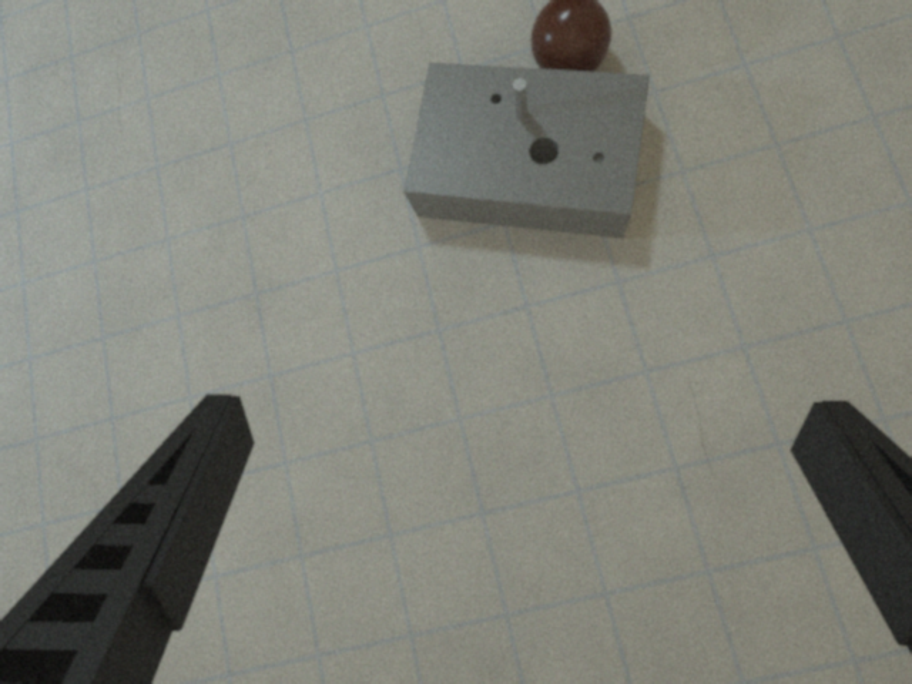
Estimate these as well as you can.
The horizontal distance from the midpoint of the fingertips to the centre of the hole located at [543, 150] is 132 mm.
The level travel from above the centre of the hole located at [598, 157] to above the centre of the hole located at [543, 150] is 25 mm.
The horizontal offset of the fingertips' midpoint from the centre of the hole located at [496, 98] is 161 mm.
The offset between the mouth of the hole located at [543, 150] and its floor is 15 mm.
